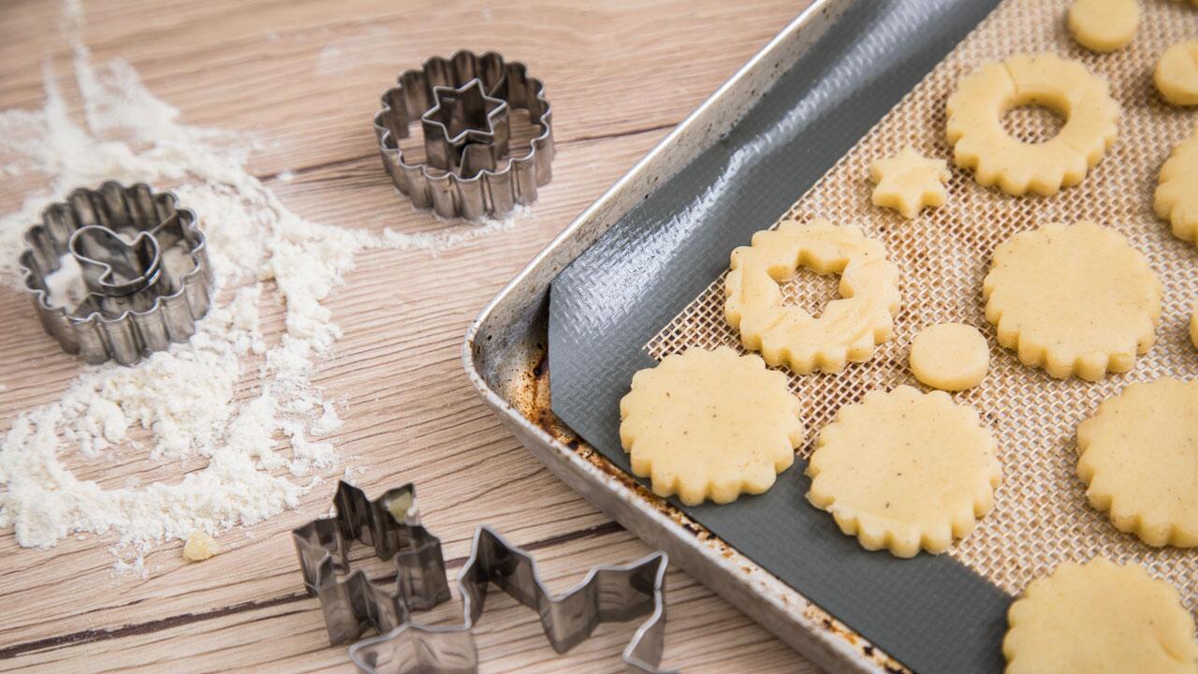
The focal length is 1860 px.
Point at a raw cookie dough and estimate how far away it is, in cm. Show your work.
Position in the image: (906, 470)
Edge pixels: (808, 470), (1000, 470)
Size in the image = 1000 - 808 = 192 px
True size: about 4.8 cm
Depth = focal length * true size / size in the image = 1860 * 4.8 / 192 = 46.5 cm
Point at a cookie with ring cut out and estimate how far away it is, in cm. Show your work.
Position in the image: (796, 324)
Edge pixels: (725, 291), (899, 300)
Size in the image = sqrt((899 - 725)^2 + (300 - 291)^2) = 174 px
True size: about 4.7 cm
Depth = focal length * true size / size in the image = 1860 * 4.7 / 174 = 50.2 cm
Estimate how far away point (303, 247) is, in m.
0.543
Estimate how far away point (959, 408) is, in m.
0.477
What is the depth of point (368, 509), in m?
0.473
